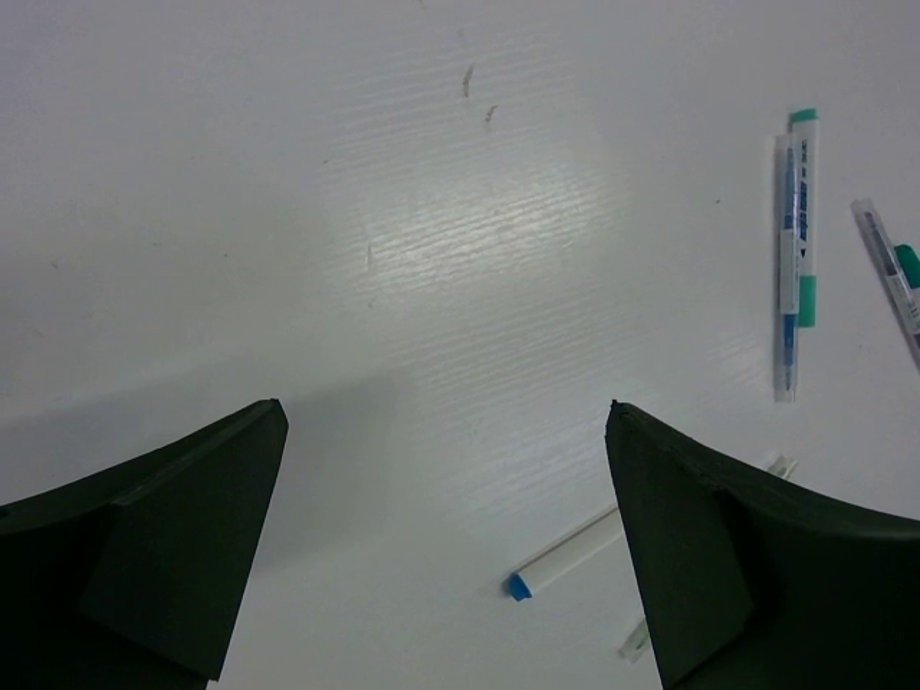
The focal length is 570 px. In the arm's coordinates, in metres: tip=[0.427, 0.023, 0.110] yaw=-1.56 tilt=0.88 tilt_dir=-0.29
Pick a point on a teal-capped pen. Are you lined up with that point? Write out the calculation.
Teal-capped pen: pixel (801, 217)
Going straight down, the gripper lands at: (372, 380)
Offset right in the image ~ 0.245 m
Offset up in the image ~ 0.081 m
Image right, in the arm's axes = (cos(yaw), sin(yaw)) = (cos(-1.56), sin(-1.56)) = (0.011, -1.000)
Image up, in the arm's axes = (-sin(yaw), cos(yaw)) = (1.000, 0.011)
Move = offset right * image right + offset up * image up = 0.245 * (0.011, -1.000) + 0.081 * (1.000, 0.011) = (0.084, -0.244) m
Target = tip + move = (0.427, 0.023) + (0.084, -0.244) = (0.511, -0.221) m
Distance to move = sqrt(0.084**2 + (-0.244)**2) = 0.258 m
Lined up (within 0.02 m)? 0.258 >= 0.02, so no
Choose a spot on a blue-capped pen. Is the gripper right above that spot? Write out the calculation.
Blue-capped pen: pixel (568, 554)
Going straight down, the gripper lands at: (372, 380)
Offset right in the image ~ 0.099 m
Offset up in the image ~ -0.094 m
Image right, in the arm's axes = (cos(yaw), sin(yaw)) = (cos(-1.56), sin(-1.56)) = (0.011, -1.000)
Image up, in the arm's axes = (-sin(yaw), cos(yaw)) = (1.000, 0.011)
Move = offset right * image right + offset up * image up = 0.099 * (0.011, -1.000) + (-0.094) * (1.000, 0.011) = (-0.093, -0.100) m
Target = tip + move = (0.427, 0.023) + (-0.093, -0.100) = (0.334, -0.077) m
Distance to move = sqrt((-0.093)**2 + (-0.100)**2) = 0.137 m
Lined up (within 0.02 m)? 0.137 >= 0.02, so no
